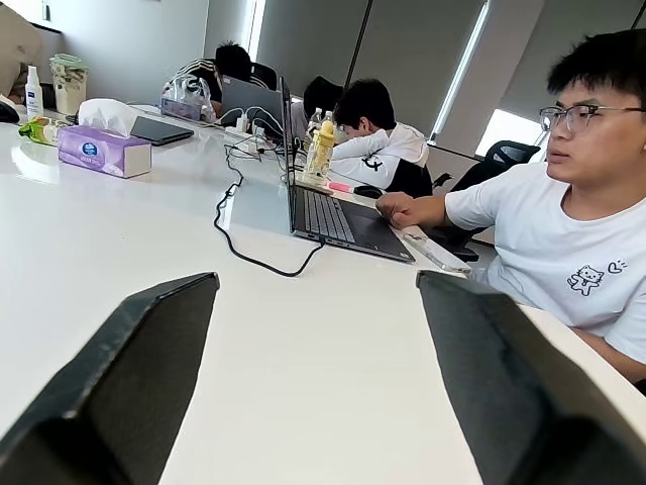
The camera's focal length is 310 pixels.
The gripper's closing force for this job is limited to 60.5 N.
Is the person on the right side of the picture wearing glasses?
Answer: Yes, he is.
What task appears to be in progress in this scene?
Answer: The gripper is open above an empty area of a white table, and no specific manipulation task is evident yet.
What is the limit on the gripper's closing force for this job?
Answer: The gripper's closing force is limited to 60.5 N.
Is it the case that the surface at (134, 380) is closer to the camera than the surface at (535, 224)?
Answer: yes
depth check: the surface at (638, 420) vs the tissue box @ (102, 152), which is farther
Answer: the tissue box @ (102, 152)
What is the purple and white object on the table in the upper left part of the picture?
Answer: A tissue box.
